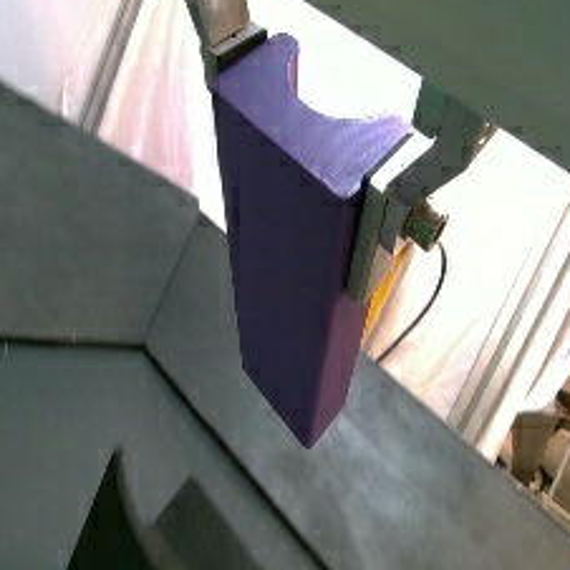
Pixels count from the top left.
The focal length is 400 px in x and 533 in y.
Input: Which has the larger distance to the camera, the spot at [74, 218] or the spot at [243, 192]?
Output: spot at [74, 218]
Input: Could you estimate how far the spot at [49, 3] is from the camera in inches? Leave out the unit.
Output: 34.3
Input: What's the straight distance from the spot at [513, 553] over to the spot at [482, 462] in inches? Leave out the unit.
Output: 3.0
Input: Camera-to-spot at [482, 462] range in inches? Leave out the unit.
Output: 18.5
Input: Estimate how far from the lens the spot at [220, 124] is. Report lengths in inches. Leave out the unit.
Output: 5.3
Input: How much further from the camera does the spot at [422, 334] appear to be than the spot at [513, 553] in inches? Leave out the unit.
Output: 7.6
